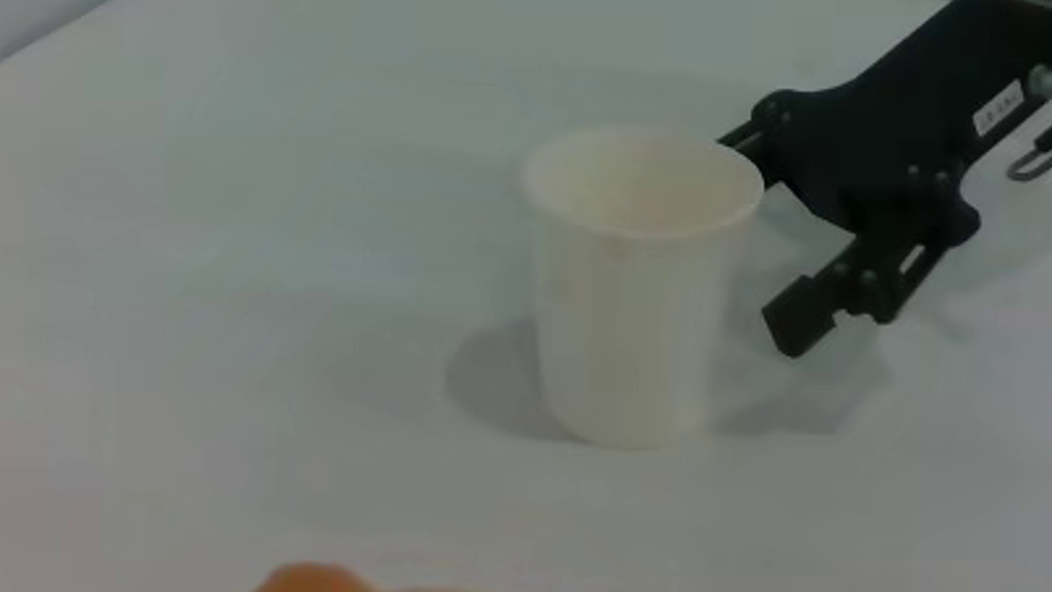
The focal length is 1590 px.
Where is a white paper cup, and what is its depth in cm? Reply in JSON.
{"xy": [642, 208], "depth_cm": 50.4}
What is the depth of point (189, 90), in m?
0.722
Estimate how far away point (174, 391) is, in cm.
50.7
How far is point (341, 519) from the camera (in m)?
0.453
